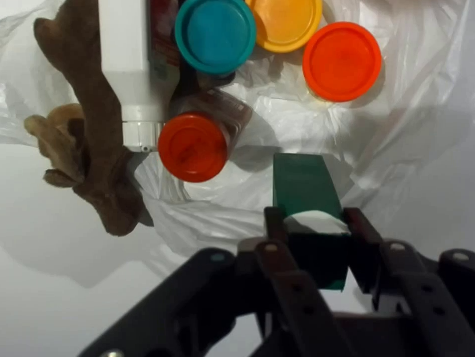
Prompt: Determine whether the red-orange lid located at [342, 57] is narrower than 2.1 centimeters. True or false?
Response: false

